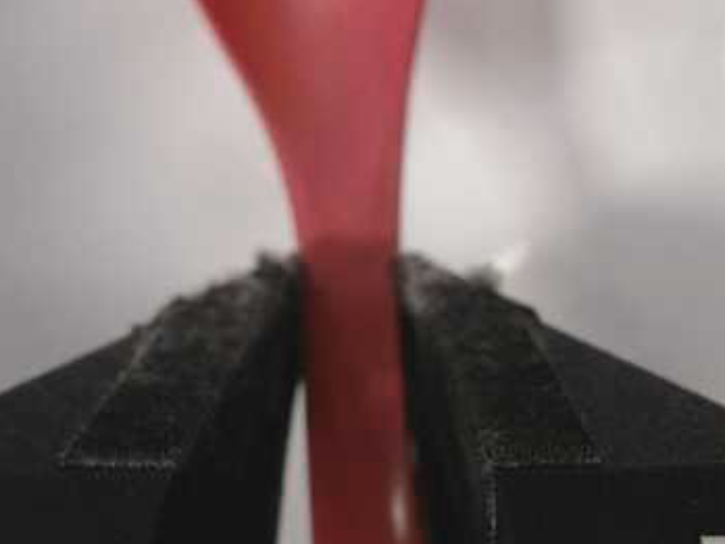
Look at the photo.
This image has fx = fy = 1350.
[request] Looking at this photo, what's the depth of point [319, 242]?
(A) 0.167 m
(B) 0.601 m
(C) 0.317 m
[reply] (A) 0.167 m
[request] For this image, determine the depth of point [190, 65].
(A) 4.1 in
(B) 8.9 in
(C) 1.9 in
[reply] (B) 8.9 in
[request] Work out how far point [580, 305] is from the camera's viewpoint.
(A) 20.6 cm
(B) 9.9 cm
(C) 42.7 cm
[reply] (A) 20.6 cm
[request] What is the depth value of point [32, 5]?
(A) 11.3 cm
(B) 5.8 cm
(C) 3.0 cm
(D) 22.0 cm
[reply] (D) 22.0 cm
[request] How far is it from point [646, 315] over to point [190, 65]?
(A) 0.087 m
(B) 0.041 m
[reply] (A) 0.087 m
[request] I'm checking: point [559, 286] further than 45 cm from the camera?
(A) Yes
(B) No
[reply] (B) No
